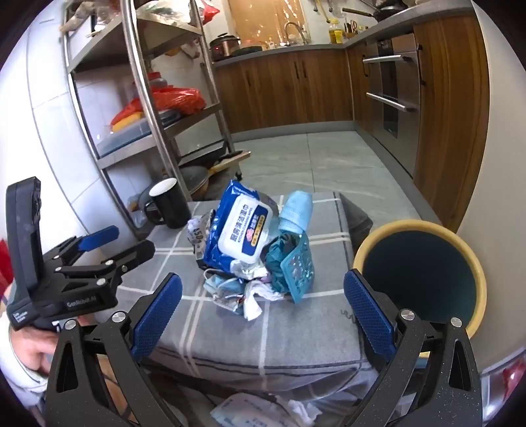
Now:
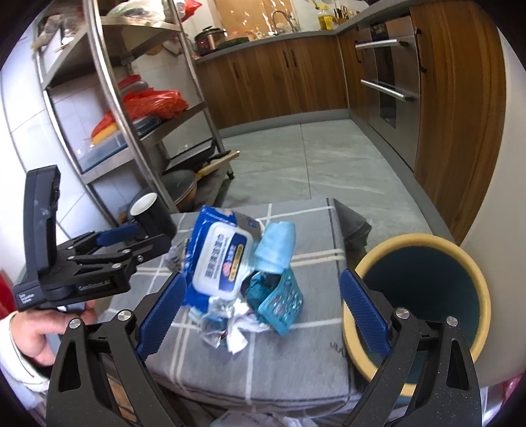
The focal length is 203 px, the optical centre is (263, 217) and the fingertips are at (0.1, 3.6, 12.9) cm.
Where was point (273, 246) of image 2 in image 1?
[295, 209]
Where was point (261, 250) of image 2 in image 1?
[285, 212]
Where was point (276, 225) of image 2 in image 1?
[298, 192]
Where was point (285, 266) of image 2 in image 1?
[304, 229]
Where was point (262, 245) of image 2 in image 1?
[286, 208]
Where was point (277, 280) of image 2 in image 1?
[297, 241]
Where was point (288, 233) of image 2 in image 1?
[308, 200]
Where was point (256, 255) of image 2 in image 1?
[280, 217]
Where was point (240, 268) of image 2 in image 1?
[261, 235]
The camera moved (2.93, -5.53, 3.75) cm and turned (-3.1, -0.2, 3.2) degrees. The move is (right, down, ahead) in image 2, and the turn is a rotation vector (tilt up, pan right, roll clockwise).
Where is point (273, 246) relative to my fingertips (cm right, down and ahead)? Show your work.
In image 1: (295, 209)
Lens distortion: small
Corrected for the turn = (295, 209) rotated by (3.1, 0.2, -3.2) degrees = (295, 196)
Disparity in y = 196 - 246 = -50 px
Pixels from centre = 196 - 217 = -21 px
Depth = (focal length * move down - pixels from centre * move ahead) / disparity = (203 * (-5.53) - (-21) * 3.75) / (-50) = (-1122.59 - (-78.75)) / (-50) = -1043.84 / (-50) = 20.9 cm
Right of the camera = (x - centre x) * depth / focal length = (273 - 263) * 20.9 / 203 = 1.0 cm
Down from the camera = (y - centre y) * depth / focal length = (246 - 217) * 20.9 / 203 = 3.0 cm
Offset = (right, down, depth) - fingertips = (1.0, 3.0, 20.9) - (0.1, 3.6, 12.9) = (0.9, -0.6, 8.0) cm
Would closing now pinch that exact spot? no
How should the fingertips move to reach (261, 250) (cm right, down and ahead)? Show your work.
In image 1: (285, 212)
Lens distortion: small
Corrected for the turn = (285, 212) rotated by (3.1, 0.2, -3.2) degrees = (285, 200)
Disparity in y = 200 - 250 = -50 px
Pixels from centre = 200 - 217 = -17 px
Depth = (focal length * move down - pixels from centre * move ahead) / disparity = (203 * (-5.53) - (-17) * 3.75) / (-50) = (-1122.59 - (-63.75)) / (-50) = -1058.84 / (-50) = 21.2 cm
Right of the camera = (x - centre x) * depth / focal length = (261 - 263) * 21.2 / 203 = -0.2 cm
Down from the camera = (y - centre y) * depth / focal length = (250 - 217) * 21.2 / 203 = 3.4 cm
Offset = (right, down, depth) - fingertips = (-0.2, 3.4, 21.2) - (0.1, 3.6, 12.9) = (-0.3, -0.2, 8.3) cm
Would closing now pinch that exact spot? no
